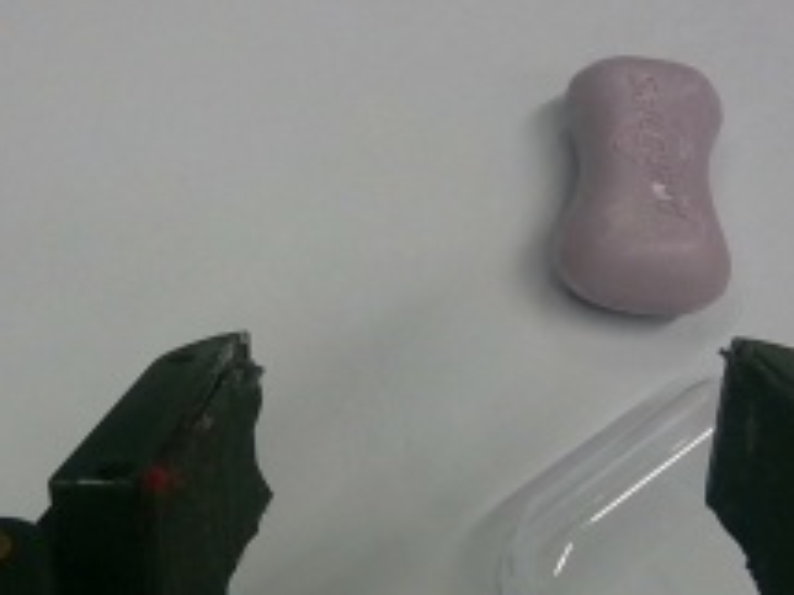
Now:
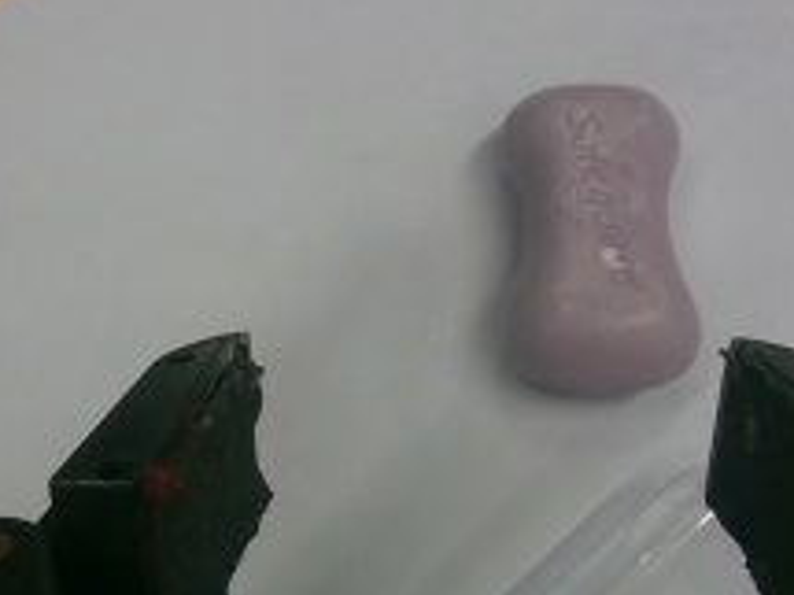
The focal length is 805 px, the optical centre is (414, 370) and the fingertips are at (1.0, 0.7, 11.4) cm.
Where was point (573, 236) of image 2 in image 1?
[627, 170]
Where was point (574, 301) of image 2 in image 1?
[625, 221]
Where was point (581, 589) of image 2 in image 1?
[606, 481]
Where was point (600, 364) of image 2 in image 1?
[643, 278]
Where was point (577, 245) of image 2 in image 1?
[631, 177]
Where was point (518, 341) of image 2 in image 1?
[570, 253]
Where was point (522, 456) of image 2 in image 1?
[561, 361]
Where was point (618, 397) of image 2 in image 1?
[654, 319]
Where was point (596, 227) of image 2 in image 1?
[648, 165]
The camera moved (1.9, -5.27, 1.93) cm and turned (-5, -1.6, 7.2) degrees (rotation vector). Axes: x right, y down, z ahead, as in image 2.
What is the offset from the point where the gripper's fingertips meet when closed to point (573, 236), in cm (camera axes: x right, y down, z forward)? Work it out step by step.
Match in image 1: (627, 170)
Lens distortion: small
Without the rotation = (627, 170) rotated by (5, 1.6, -7.2) degrees = (625, 64)
Shift in y = 64 - 236 = -172 px
Pixels from centre = 64 - 370 = -306 px
Depth = (focal length × move down - pixels from centre × move ahead) / shift = (805 × (-5.27) - (-306) × 1.93) / (-172) = (-4242.35 - (-590.58)) / (-172) = -3651.77 / (-172) = 21.2 cm
Right of the camera = (x - centre x) × depth / focal length = (573 - 414) × 21.2 / 805 = 4.2 cm
Down from the camera = (y - centre y) × depth / focal length = (236 - 370) × 21.2 / 805 = -3.5 cm
Offset = (right, down, depth) - fingertips = (4.2, -3.5, 21.2) - (1.0, 0.7, 11.4) = (3.2, -4.2, 9.8) cm
Would closing now pinch that exact spot? no
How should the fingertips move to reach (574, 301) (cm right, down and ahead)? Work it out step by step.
Match in image 1: (625, 221)
Lens distortion: small
Without the rotation = (625, 221) rotated by (5, 1.6, -7.2) degrees = (629, 118)
Shift in y = 118 - 301 = -183 px
Pixels from centre = 118 - 370 = -252 px
Depth = (focal length × move down - pixels from centre × move ahead) / shift = (805 × (-5.27) - (-252) × 1.93) / (-183) = (-4242.35 - (-486.36)) / (-183) = -3755.99 / (-183) = 20.5 cm
Right of the camera = (x - centre x) × depth / focal length = (574 - 414) × 20.5 / 805 = 4.1 cm
Down from the camera = (y - centre y) × depth / focal length = (301 - 370) × 20.5 / 805 = -1.8 cm
Offset = (right, down, depth) - fingertips = (4.1, -1.8, 20.5) - (1.0, 0.7, 11.4) = (3.1, -2.5, 9.1) cm
Would closing now pinch that exact spot? no
